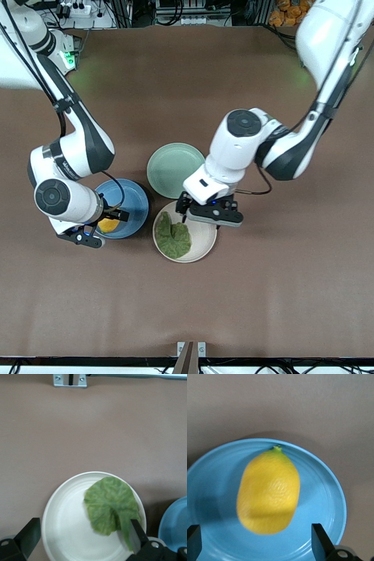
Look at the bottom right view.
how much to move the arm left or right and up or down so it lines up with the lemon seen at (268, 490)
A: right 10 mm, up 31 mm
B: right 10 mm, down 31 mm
A
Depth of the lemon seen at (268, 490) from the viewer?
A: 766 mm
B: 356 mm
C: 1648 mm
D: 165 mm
D
